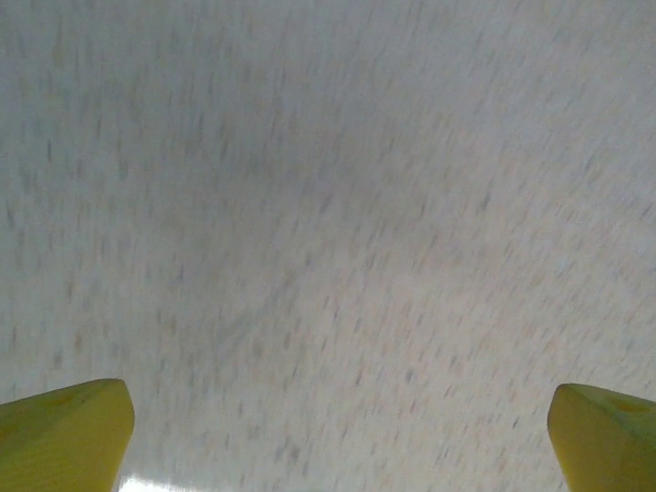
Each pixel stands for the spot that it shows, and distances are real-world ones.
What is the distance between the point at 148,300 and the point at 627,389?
0.932 feet

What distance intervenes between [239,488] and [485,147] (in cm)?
21.6

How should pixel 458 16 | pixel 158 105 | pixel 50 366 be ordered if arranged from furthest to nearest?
pixel 458 16
pixel 158 105
pixel 50 366

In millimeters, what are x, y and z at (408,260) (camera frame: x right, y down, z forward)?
(42, 8, 221)

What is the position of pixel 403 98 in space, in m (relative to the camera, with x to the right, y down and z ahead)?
(0.041, -0.080, 0.227)

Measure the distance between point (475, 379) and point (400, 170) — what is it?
0.12 metres

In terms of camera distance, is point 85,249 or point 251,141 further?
point 251,141

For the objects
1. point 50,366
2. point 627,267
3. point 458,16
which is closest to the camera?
point 50,366

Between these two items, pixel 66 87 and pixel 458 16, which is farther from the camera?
pixel 458 16

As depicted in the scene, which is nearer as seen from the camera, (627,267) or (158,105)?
(158,105)

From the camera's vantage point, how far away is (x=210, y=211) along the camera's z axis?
0.632ft

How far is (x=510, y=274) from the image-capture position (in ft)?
0.79

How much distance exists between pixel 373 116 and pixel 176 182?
4.12 inches

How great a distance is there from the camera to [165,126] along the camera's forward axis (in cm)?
19.0

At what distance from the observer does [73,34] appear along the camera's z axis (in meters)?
0.18

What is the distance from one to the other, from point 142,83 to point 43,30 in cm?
4.3

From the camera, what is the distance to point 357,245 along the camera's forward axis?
0.21 metres

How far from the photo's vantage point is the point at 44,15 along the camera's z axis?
178 millimetres

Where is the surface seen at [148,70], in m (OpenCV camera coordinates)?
(-0.081, -0.078, 0.189)

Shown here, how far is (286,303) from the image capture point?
200 mm

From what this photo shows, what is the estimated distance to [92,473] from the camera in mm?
82

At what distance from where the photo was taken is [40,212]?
0.566 ft

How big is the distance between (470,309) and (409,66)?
0.448 ft
